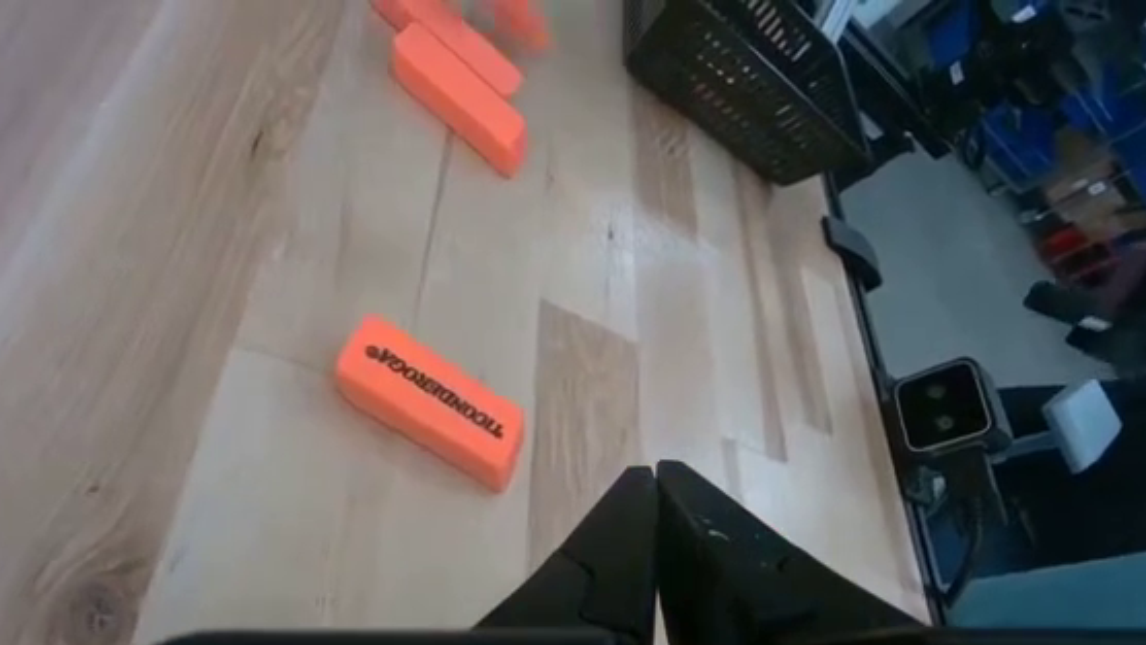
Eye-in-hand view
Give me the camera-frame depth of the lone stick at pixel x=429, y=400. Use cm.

The lone stick at pixel x=429, y=400 sits 17.5 cm from the camera.

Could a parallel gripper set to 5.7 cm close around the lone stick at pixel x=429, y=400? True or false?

True

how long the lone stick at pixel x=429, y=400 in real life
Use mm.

In the real world, the longest dimension of the lone stick at pixel x=429, y=400 is about 54 mm.

